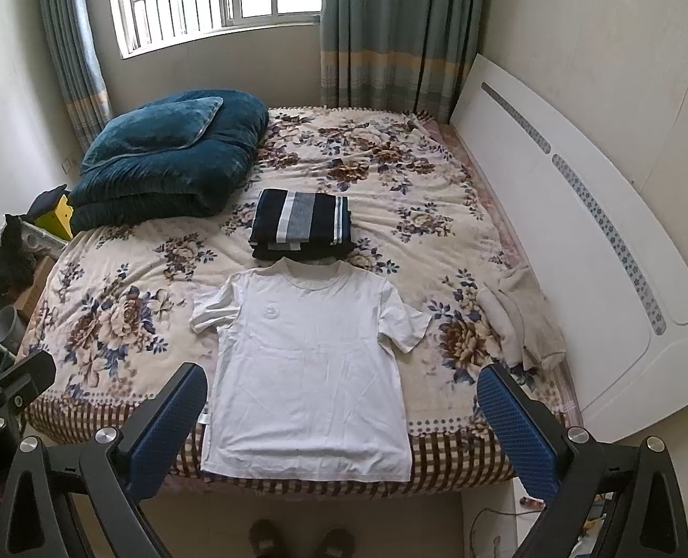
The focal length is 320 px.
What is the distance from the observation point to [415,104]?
203.5 centimetres

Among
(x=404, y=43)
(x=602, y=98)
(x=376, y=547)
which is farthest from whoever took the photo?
(x=404, y=43)

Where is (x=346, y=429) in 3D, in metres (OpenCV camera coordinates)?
(0.007, 0.394, 0.794)

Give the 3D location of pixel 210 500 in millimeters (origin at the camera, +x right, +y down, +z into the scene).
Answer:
(-614, 1019, 1149)

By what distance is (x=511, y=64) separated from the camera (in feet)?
4.18

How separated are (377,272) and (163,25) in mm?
2573

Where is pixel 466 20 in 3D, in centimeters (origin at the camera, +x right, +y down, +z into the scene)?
(78.0, -164.8, 148.5)

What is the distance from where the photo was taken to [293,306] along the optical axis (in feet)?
3.29

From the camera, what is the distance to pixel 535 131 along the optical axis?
3.580 feet

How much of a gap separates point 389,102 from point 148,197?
170.3 centimetres

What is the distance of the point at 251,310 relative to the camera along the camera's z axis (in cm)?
97.6

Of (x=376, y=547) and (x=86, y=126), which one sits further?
(x=86, y=126)

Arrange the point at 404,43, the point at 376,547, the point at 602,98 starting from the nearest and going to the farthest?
the point at 602,98, the point at 376,547, the point at 404,43

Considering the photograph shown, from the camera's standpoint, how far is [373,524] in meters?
1.18

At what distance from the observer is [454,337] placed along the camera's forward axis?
96.9 centimetres

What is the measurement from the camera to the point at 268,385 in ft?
2.75

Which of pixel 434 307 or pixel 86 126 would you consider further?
pixel 86 126

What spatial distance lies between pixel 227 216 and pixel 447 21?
1.82m

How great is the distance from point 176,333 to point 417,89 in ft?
6.78

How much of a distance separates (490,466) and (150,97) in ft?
9.87

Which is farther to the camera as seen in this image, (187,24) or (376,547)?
(187,24)

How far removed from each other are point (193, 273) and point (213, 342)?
295 millimetres

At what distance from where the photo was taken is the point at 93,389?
0.76 meters
